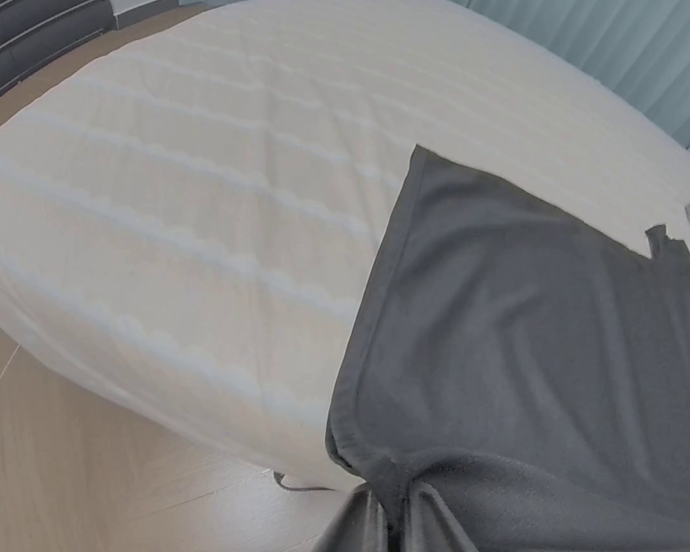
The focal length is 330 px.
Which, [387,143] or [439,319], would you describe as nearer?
[439,319]

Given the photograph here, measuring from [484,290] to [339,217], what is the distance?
13.6 centimetres

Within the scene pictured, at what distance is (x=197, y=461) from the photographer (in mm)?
512

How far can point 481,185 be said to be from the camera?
33.6 cm

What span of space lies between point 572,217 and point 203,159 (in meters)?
0.41

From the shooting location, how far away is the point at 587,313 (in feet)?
0.89

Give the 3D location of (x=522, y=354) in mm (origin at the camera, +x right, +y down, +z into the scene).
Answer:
(139, 60, 233)

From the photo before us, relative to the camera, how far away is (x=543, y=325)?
0.25 m

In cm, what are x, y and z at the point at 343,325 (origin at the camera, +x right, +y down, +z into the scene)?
(-0.1, 3.5, 23.0)

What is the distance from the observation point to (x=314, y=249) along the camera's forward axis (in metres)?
0.26

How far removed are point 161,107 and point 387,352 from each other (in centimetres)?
35.4

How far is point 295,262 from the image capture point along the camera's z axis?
25.2 cm

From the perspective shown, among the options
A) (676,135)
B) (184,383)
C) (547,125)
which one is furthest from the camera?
(676,135)

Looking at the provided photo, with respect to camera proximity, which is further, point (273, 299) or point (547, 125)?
point (547, 125)

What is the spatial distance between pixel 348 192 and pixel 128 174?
0.20m

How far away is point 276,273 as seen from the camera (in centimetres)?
24.4

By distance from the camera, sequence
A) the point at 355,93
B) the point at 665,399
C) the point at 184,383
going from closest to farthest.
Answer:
the point at 184,383
the point at 665,399
the point at 355,93

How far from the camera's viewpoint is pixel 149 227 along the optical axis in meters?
0.25

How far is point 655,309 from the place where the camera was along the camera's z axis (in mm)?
300

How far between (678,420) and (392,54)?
0.67 meters

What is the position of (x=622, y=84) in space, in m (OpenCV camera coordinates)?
(1.244, -0.955, 1.125)

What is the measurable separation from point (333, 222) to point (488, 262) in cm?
14.1

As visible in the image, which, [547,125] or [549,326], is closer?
[549,326]
